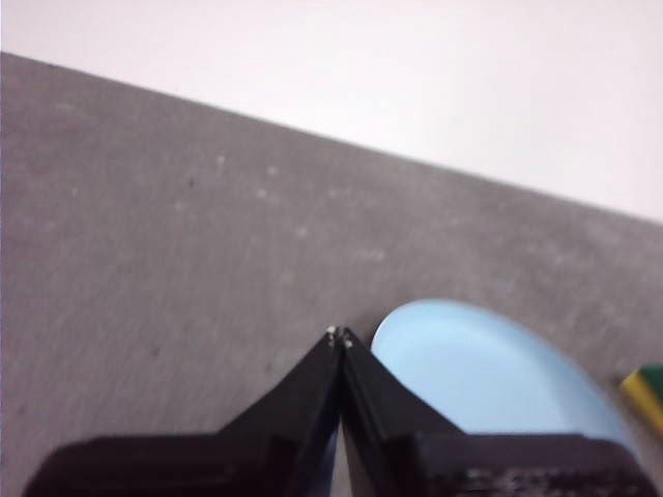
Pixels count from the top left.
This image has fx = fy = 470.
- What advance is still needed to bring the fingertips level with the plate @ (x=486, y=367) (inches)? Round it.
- 9 inches
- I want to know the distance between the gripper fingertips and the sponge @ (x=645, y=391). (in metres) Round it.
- 0.39 metres
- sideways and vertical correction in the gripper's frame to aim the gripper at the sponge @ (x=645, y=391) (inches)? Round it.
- right: 10 inches and down: 7 inches
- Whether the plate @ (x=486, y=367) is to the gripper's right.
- yes
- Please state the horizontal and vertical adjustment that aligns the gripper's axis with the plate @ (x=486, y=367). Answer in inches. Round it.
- right: 5 inches and down: 6 inches
